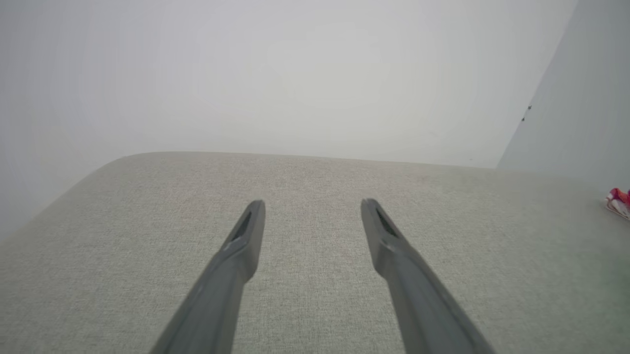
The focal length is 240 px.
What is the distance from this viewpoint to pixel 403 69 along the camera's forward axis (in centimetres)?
60.9

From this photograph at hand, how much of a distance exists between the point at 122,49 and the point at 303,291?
0.611m

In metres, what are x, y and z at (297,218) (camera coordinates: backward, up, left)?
(-0.305, -0.066, 0.024)

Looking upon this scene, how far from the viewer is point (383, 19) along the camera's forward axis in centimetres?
54.6

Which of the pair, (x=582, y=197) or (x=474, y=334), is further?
(x=582, y=197)

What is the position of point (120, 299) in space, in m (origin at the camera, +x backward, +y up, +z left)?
(-0.201, -0.116, 0.170)

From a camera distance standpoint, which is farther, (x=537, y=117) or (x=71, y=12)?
(x=537, y=117)

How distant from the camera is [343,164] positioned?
46.2cm

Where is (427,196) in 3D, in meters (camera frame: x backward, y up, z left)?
(-0.377, -0.048, -0.172)

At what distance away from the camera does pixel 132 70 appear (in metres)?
0.526

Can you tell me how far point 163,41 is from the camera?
19.98 inches

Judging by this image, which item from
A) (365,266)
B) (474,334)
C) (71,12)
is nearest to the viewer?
(474,334)

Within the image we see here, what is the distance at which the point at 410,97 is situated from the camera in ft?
2.121

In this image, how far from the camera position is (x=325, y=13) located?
523 millimetres

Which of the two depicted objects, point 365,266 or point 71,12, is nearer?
point 365,266

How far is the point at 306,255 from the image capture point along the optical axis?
25.7 centimetres

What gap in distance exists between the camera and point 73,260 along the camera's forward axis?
235mm

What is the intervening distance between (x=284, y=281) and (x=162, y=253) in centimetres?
13.2

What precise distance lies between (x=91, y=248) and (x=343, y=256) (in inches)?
10.62

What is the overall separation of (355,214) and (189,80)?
1.612 ft

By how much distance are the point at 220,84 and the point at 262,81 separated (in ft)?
0.316

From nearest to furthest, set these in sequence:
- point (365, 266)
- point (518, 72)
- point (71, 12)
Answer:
point (365, 266) → point (71, 12) → point (518, 72)

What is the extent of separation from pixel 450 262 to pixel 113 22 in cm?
71.5
